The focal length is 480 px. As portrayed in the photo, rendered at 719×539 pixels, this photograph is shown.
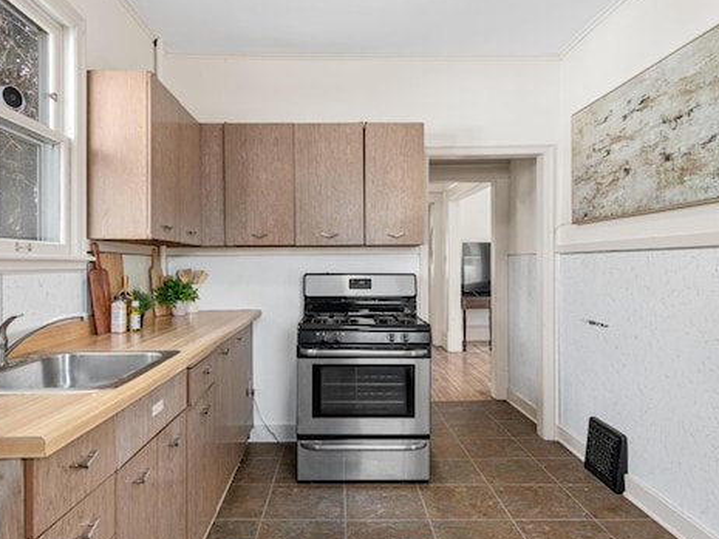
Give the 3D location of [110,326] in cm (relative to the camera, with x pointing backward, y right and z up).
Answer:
(-224, -121, -28)

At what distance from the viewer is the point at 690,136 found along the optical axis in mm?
2198

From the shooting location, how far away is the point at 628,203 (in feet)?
8.51

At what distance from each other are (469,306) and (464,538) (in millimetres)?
5073

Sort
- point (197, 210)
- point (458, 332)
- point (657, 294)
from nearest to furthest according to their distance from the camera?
1. point (657, 294)
2. point (197, 210)
3. point (458, 332)

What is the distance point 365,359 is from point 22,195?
5.91 ft

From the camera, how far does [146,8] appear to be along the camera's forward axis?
2.66 meters

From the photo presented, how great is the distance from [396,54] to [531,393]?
2724mm

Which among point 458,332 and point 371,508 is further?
point 458,332

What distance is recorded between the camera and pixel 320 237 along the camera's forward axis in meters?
2.98

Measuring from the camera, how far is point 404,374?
8.91 ft

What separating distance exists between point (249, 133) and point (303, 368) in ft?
4.83

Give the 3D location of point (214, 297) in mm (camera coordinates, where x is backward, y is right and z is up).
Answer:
(-3256, -1012, -194)

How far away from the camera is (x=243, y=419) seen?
2858 millimetres

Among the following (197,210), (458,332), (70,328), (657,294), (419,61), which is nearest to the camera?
(70,328)

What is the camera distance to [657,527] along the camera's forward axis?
234 cm

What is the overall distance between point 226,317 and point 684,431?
2.38m

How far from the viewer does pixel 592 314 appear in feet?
9.73

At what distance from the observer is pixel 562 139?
3.39 metres

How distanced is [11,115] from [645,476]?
3.22 metres

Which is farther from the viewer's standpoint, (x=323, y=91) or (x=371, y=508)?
(x=323, y=91)

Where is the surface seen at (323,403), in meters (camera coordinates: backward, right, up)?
(-2.69, -0.21, -0.76)

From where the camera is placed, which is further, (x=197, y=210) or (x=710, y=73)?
(x=197, y=210)
